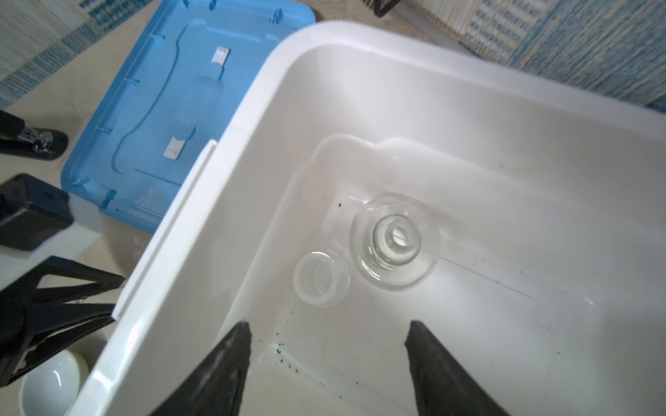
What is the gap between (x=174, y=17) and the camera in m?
0.358

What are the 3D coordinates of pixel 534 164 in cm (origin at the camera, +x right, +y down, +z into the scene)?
(10.1, -1.9, 11.5)

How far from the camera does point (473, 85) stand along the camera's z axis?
4.09 inches

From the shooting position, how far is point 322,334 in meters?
0.235

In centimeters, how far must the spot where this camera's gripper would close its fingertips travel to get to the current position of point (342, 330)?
15.5

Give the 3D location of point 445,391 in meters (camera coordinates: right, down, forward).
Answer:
(0.033, 0.049, 0.066)

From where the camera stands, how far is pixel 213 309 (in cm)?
12.3

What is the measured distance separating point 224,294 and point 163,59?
0.370 meters

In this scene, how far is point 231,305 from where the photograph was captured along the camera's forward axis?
137 millimetres

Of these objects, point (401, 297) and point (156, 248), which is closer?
point (156, 248)

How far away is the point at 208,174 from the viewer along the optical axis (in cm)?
10.3

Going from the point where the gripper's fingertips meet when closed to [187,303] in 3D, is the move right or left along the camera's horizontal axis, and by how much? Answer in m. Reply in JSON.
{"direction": "left", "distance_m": 0.062}

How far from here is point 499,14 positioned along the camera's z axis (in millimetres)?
278

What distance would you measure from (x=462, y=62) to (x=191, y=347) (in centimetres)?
17.9

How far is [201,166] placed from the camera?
5.13 inches

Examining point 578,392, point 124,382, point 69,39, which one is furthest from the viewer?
point 69,39

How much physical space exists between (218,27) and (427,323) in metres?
0.451

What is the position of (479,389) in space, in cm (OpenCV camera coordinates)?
(4.0, 4.6, 6.3)

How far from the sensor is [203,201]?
10.0 centimetres

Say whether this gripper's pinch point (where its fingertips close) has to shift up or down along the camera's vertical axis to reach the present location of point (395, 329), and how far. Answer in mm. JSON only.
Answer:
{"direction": "down", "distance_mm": 63}

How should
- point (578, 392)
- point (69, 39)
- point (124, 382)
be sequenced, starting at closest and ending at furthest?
1. point (124, 382)
2. point (578, 392)
3. point (69, 39)

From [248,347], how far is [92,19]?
594mm

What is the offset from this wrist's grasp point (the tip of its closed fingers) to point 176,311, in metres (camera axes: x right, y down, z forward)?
(-0.064, -0.008, 0.005)

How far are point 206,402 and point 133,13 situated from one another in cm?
61.6

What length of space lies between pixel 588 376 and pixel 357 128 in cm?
28.8

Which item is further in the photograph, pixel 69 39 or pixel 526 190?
pixel 69 39

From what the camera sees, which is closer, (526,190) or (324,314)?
(526,190)
